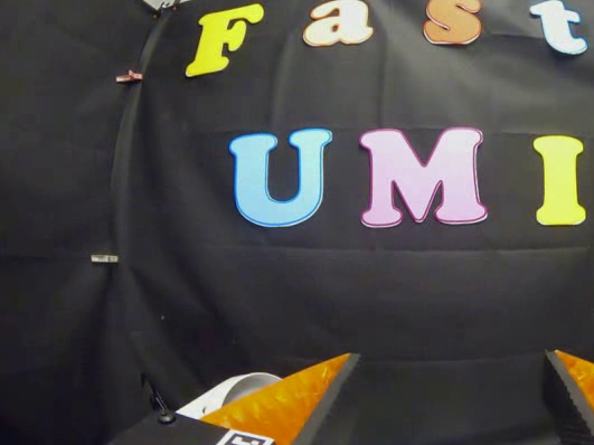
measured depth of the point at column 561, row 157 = 86.1 centimeters
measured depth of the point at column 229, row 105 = 122.8 centimeters
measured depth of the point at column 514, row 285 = 89.1 centimeters
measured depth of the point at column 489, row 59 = 96.2 centimeters
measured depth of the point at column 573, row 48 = 84.5 centimeters
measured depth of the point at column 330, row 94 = 111.8 centimeters
